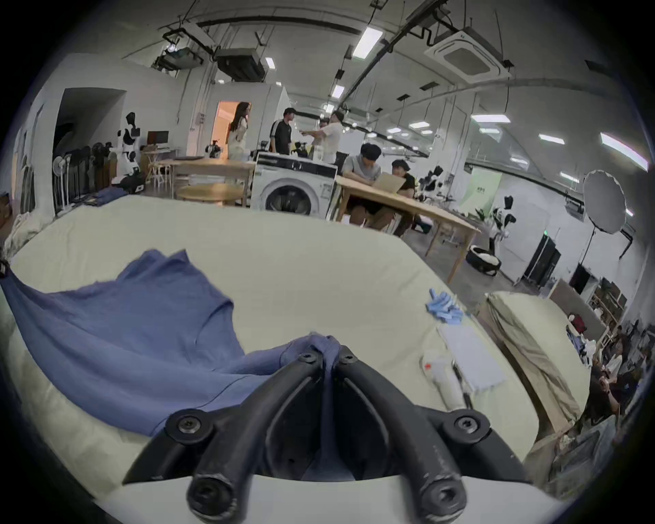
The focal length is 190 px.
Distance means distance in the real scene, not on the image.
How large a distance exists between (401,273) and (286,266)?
0.415 metres

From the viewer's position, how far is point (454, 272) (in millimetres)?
2102

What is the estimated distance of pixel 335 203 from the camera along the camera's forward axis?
1.452 m

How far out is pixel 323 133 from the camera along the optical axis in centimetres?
248.4

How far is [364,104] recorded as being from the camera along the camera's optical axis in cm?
623.2

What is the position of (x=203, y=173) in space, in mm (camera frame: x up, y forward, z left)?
(713, 1250, 997)

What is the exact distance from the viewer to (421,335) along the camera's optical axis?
1.344 feet

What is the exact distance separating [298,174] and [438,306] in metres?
1.194

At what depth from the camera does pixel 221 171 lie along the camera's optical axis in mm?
1283

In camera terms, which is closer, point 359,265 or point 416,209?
point 359,265

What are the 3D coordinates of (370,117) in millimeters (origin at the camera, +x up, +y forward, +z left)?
(6128, 6640, -1847)

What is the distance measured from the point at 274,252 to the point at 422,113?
27.385ft

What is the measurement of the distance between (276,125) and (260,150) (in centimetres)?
88.2

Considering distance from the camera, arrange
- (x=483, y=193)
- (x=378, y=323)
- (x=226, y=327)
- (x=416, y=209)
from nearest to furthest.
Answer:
1. (x=226, y=327)
2. (x=378, y=323)
3. (x=416, y=209)
4. (x=483, y=193)

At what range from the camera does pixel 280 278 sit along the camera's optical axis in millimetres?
476

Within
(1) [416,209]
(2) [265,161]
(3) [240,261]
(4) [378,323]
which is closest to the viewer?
(4) [378,323]

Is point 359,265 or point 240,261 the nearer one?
point 240,261

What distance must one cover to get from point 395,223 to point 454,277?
121.8cm

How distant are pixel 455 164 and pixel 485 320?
6.286 meters

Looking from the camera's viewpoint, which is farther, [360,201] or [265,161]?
[360,201]

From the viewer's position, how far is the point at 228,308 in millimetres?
331

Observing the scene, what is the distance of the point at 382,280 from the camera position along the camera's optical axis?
59.5 centimetres

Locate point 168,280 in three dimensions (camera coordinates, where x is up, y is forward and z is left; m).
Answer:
(-0.041, 0.329, 0.346)
